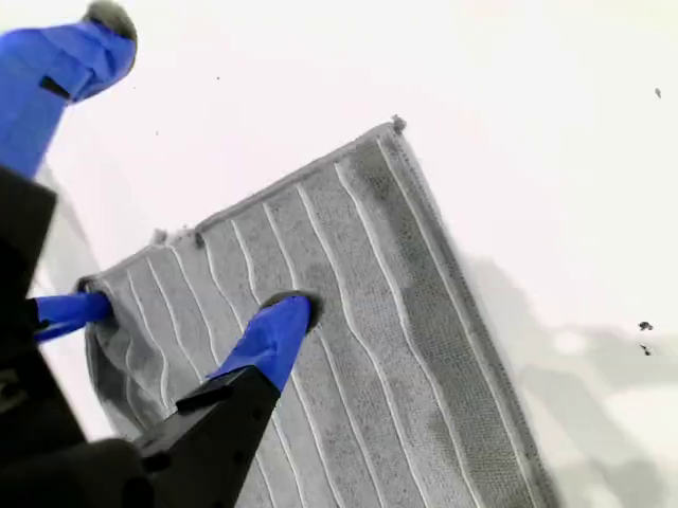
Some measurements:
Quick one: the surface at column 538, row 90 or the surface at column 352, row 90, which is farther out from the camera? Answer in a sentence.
Of the surface at column 352, row 90 and the surface at column 538, row 90, the more distant from the viewpoint is the surface at column 352, row 90.

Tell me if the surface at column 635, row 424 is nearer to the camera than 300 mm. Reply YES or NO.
YES

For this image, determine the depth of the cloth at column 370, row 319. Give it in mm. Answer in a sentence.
The depth of the cloth at column 370, row 319 is 229 mm.

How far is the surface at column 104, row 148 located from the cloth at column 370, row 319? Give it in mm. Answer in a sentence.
The distance separating the surface at column 104, row 148 and the cloth at column 370, row 319 is roughly 214 mm.

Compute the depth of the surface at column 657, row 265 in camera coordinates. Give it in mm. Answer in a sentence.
Seen from the camera, the surface at column 657, row 265 lies at a depth of 161 mm.

